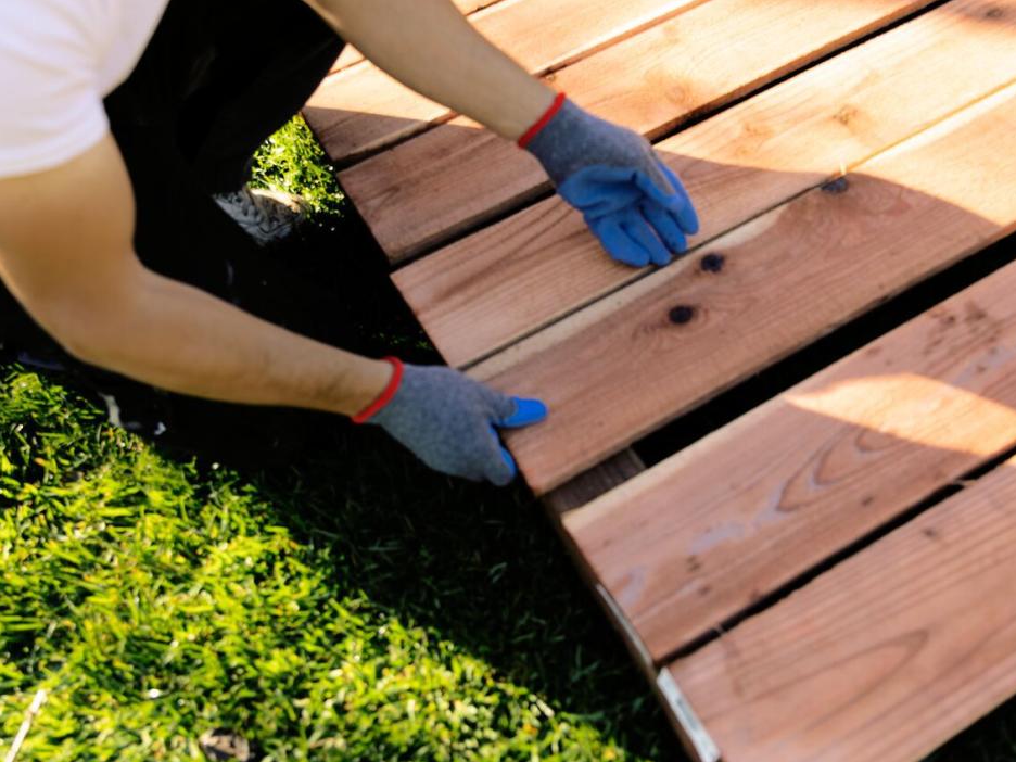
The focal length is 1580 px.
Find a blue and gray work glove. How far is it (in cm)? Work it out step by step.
Location: (451, 420)
Opposite edges: (379, 396), (511, 454)
Size in pixels = √((511 - 379)² + (454 - 396)²) = 144 px
True size ≈ 12.5 cm
Distance = focal length × true size / size in pixels = 1580 × 12.5 / 144 = 137.2 cm
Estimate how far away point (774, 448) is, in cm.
135.1
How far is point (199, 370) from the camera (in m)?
1.200
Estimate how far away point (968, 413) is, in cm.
134.6
